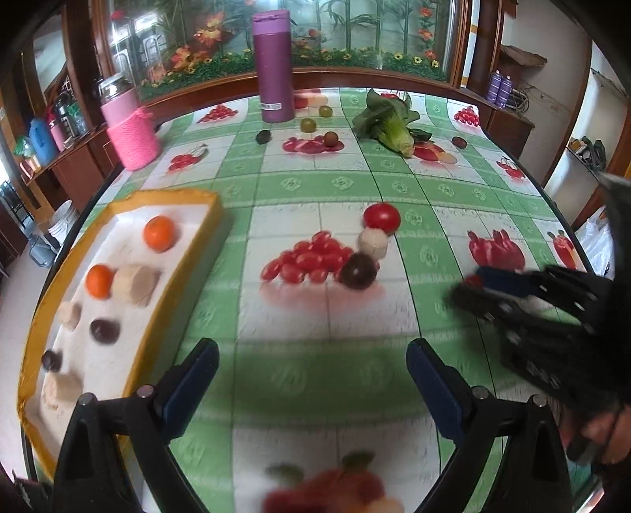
The surface at (119, 340) has a depth from the camera of 157 mm.
From the viewpoint of this photo, the surface at (249, 217) is 232 mm away.
The distance separating the surface at (119, 340) and the surface at (211, 415) is roughly 111 mm.
Checking the surface at (463, 296) against the surface at (497, 182), the farther from the camera turns out to be the surface at (497, 182).
